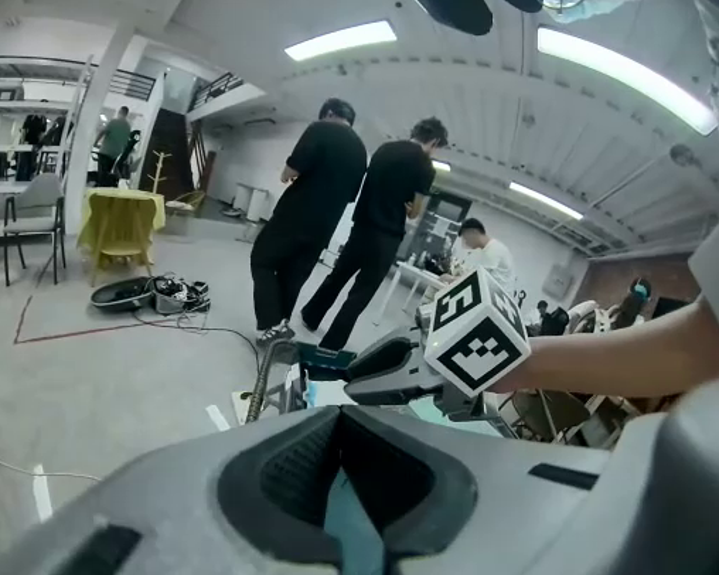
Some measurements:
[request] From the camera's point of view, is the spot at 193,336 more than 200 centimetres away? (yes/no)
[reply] No.
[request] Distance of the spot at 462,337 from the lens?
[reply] 15.2 centimetres.
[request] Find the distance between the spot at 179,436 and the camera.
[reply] 57.3 centimetres.
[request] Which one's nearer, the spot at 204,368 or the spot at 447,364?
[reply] The spot at 447,364.
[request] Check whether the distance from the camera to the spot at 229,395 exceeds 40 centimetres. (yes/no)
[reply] Yes.
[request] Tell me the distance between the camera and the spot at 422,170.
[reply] 118.0 centimetres.
